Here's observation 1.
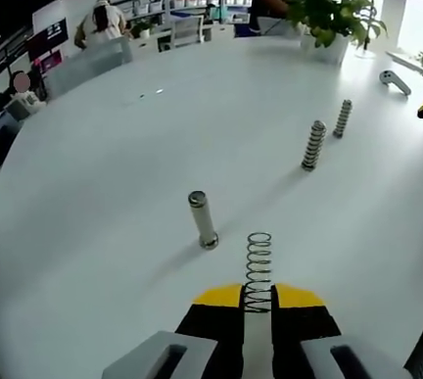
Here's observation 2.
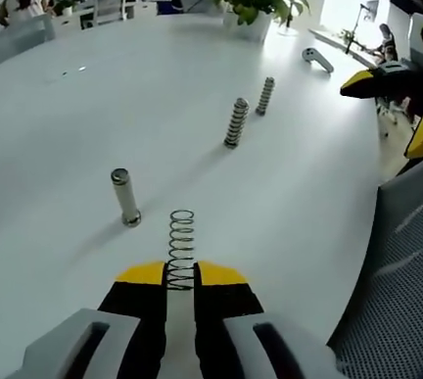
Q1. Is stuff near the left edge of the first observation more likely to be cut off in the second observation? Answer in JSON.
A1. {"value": "yes"}

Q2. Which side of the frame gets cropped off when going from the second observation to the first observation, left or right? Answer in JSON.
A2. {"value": "right"}

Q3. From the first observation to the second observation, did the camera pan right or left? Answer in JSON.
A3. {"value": "right"}

